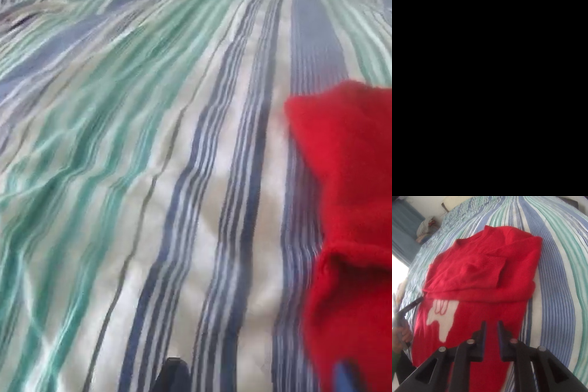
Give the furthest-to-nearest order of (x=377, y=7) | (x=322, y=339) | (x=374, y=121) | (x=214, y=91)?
(x=377, y=7)
(x=214, y=91)
(x=374, y=121)
(x=322, y=339)

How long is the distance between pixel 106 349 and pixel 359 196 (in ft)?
0.471

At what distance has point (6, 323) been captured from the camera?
0.145 meters

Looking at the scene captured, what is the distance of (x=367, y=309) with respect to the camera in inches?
5.35

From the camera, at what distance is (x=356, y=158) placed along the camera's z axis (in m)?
0.191

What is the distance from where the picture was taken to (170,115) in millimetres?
253

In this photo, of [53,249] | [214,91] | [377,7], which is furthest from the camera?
[377,7]

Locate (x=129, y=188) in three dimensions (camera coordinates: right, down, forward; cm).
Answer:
(-3.7, -0.5, 20.2)

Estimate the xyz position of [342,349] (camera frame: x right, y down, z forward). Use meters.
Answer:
(0.057, 0.059, 0.125)

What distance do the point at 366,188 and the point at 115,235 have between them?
134 millimetres

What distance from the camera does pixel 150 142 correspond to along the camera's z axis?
232 millimetres

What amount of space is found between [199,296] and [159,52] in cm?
27.3

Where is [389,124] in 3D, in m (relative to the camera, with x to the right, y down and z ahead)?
(0.132, -0.057, 0.227)

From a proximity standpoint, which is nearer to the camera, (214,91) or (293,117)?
(293,117)

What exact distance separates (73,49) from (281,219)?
33.9cm

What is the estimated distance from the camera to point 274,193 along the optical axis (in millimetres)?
194

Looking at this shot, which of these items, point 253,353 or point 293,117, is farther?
point 293,117

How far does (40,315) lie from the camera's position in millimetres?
147

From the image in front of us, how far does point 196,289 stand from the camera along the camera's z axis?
0.153 meters

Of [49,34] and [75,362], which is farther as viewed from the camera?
[49,34]

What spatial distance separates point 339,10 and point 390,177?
17.13 inches

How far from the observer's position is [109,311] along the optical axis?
5.79 inches

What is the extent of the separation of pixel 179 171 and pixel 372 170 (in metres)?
0.111
